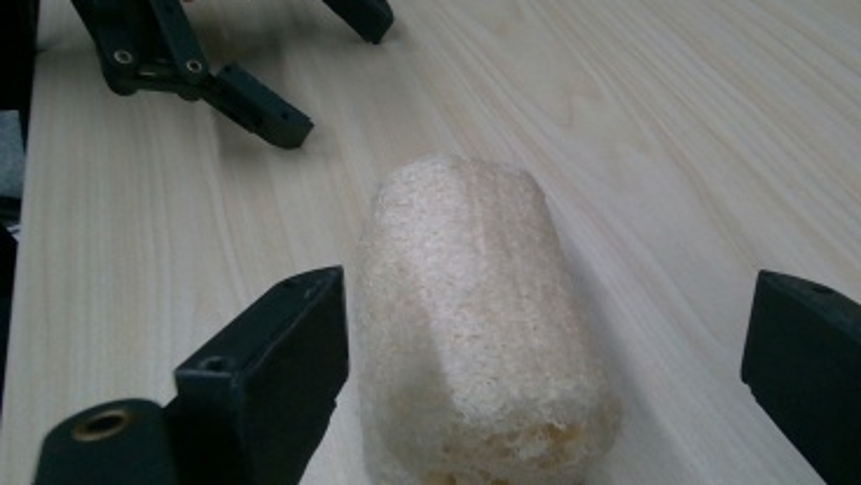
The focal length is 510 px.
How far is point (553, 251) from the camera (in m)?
0.138
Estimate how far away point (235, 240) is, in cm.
21.1
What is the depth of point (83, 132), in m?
0.260
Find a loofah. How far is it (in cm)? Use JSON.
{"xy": [480, 350], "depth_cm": 11.0}
